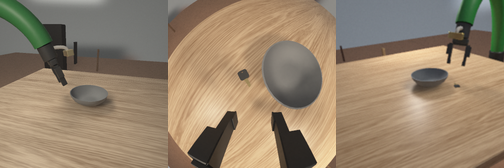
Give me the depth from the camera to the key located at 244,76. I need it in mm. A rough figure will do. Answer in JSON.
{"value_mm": 175}
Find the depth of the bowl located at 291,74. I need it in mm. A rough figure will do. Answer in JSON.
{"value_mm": 175}
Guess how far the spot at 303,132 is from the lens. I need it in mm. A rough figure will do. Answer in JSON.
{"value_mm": 155}
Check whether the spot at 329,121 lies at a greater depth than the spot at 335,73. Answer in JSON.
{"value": false}
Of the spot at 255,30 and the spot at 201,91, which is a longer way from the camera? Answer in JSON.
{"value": "spot at 255,30"}
